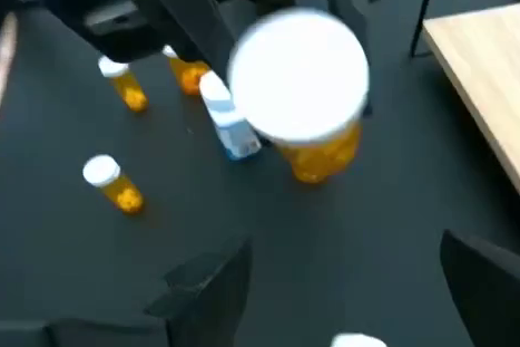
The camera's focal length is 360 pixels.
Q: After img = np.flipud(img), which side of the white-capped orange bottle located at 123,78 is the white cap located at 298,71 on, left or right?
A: Right
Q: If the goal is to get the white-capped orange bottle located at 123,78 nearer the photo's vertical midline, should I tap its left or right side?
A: Left
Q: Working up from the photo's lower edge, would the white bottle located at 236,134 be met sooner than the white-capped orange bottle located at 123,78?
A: Yes
